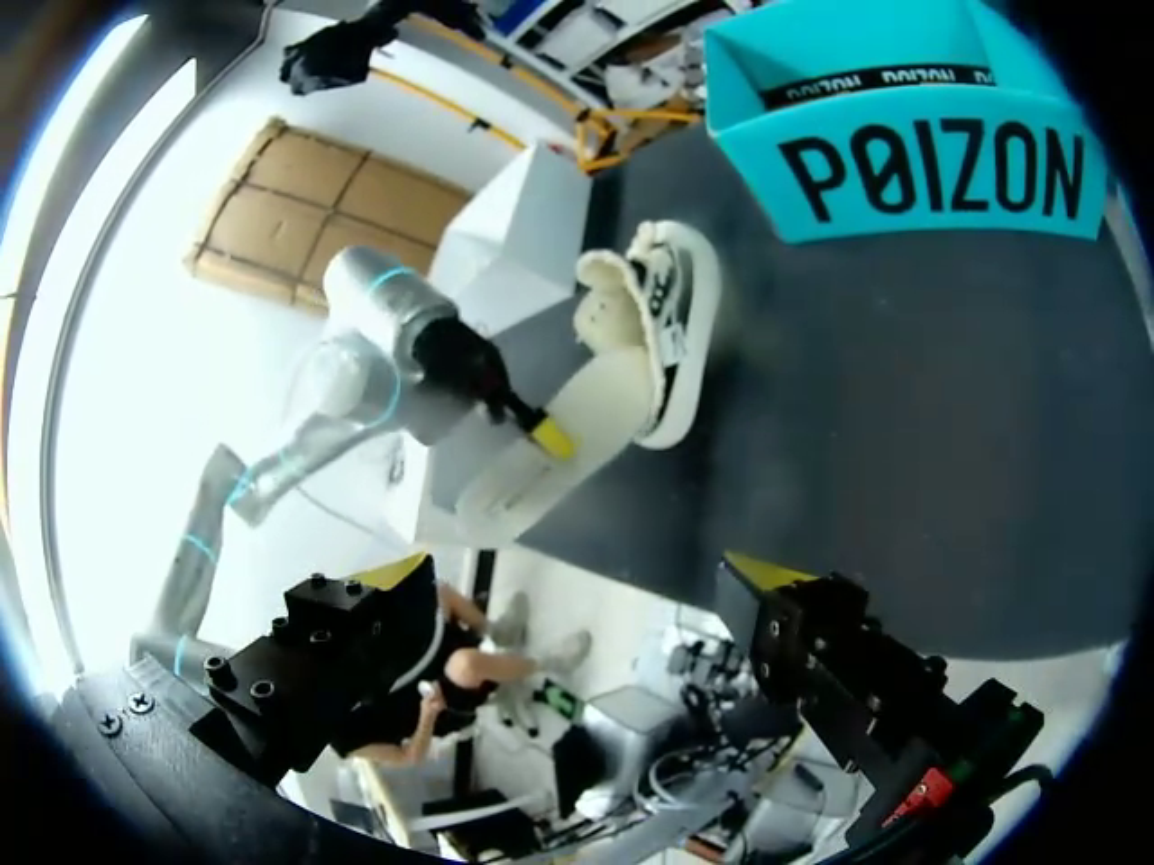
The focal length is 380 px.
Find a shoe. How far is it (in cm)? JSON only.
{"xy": [655, 296], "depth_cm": 33.0}
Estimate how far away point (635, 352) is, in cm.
36.6
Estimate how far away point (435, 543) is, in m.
1.269
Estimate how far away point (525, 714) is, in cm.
140.2
